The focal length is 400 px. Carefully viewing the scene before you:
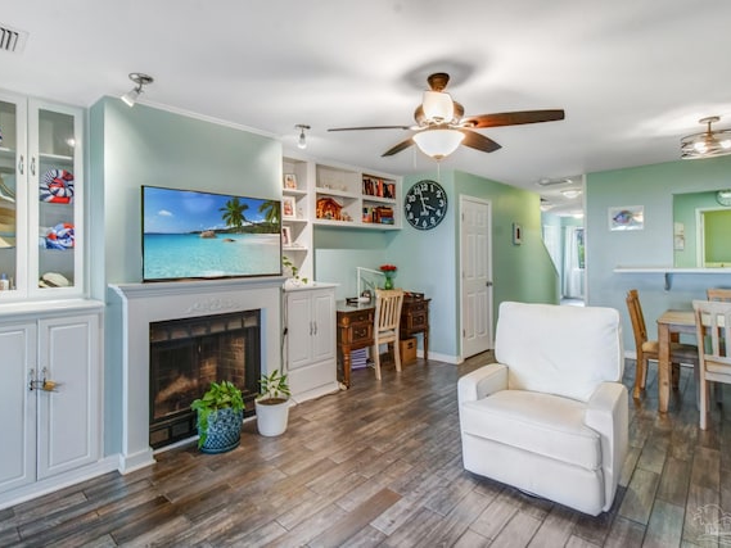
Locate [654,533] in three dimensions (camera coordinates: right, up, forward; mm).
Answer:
(1309, -1178, 1872)

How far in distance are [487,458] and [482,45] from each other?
2.17m

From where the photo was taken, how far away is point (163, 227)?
266 centimetres

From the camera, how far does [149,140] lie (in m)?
2.67

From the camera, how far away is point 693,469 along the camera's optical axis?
242 cm

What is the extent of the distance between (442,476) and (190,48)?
8.82ft

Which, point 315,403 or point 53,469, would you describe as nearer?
point 53,469

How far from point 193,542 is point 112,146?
2278 millimetres

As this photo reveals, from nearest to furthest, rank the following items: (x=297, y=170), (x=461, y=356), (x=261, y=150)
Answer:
(x=261, y=150)
(x=297, y=170)
(x=461, y=356)

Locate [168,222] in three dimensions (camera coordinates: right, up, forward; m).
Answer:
(-1.33, 0.35, 2.68)

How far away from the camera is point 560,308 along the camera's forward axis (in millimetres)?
2589

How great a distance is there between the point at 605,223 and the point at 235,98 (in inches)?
184

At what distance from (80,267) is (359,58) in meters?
2.19

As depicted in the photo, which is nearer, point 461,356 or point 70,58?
point 70,58

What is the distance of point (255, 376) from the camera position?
128 inches

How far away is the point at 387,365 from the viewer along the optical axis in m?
4.77

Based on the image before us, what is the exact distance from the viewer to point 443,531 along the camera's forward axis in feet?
6.16

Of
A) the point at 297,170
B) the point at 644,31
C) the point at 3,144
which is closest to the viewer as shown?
the point at 644,31

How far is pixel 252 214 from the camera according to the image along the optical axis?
3161mm

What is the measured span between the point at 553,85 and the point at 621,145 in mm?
1943

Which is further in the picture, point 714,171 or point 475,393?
point 714,171

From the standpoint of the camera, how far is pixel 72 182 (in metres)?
2.58

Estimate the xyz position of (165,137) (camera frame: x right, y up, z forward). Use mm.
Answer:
(-1381, 935, 2739)
